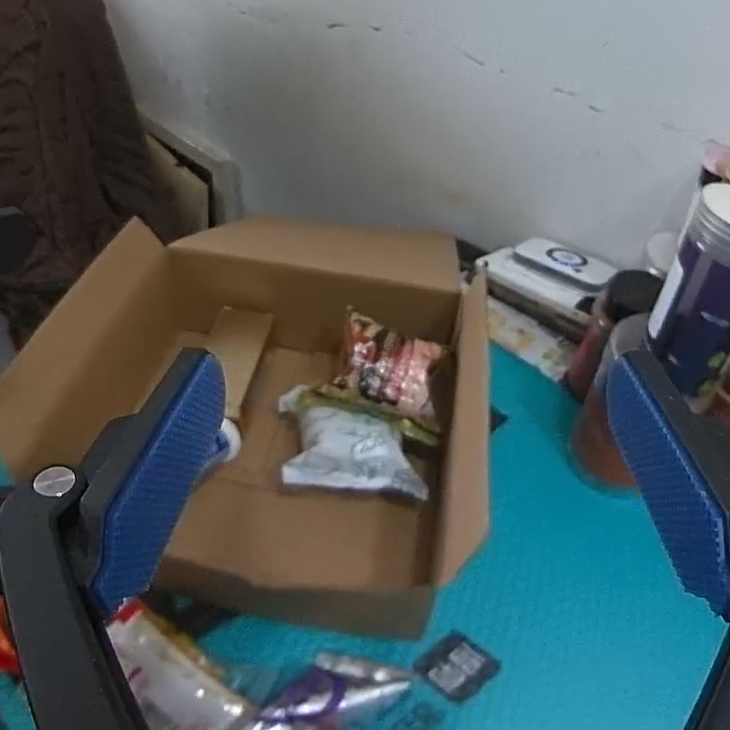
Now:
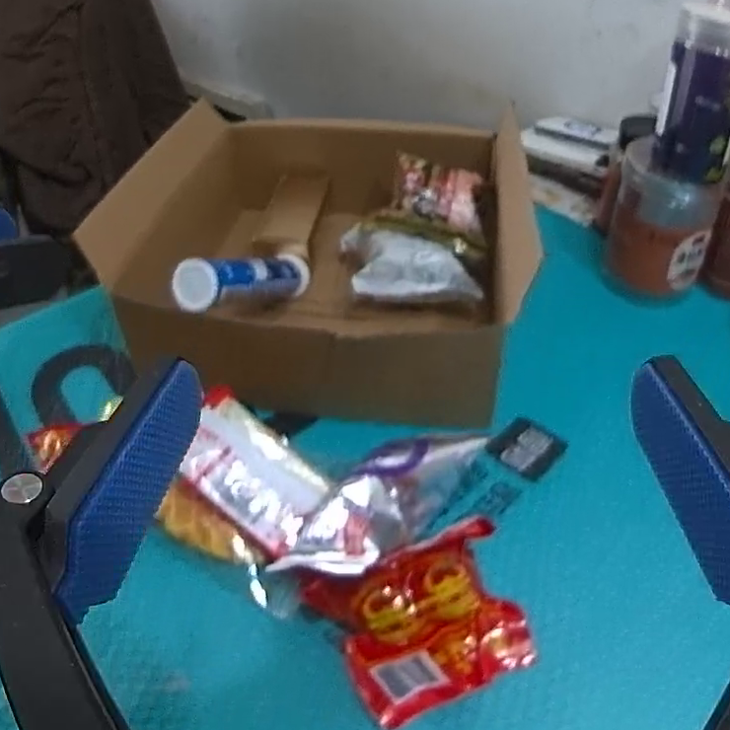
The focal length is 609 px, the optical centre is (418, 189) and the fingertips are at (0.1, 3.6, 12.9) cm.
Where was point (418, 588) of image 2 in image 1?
out of view
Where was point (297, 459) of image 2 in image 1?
[211, 671]
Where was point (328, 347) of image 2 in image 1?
[244, 591]
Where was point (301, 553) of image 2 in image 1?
out of view
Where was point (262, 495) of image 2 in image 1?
[173, 716]
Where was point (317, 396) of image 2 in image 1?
[236, 601]
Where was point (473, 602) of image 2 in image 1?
out of view
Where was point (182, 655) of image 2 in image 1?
out of view
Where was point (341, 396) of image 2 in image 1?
[262, 607]
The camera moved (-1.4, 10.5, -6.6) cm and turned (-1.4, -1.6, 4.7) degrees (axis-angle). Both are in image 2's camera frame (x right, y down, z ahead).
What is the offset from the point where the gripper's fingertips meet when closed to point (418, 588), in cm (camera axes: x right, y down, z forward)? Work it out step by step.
Match in image 1: out of view, so can't triangulate
Estimated depth ≈ 23.0 cm
Right of the camera ≈ 0.0 cm
Down from the camera ≈ 17.8 cm
From the fingertips = (right, down, depth) − fingertips = (0.0, 17.8, 23.0) − (0.1, 3.6, 12.9) = (-0.1, 14.2, 10.1) cm
Would the fingertips close on that exact spot? no
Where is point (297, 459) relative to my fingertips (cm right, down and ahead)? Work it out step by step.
Match in image 1: (211, 671)
Lens distortion: too large to triangulate
Estimated depth ≈ 28.9 cm
Right of the camera ≈ -6.2 cm
Down from the camera ≈ 14.0 cm
From the fingertips = (right, down, depth) − fingertips = (-6.2, 14.0, 28.9) − (0.1, 3.6, 12.9) = (-6.3, 10.4, 16.0) cm
Would the fingertips close on that exact spot? no
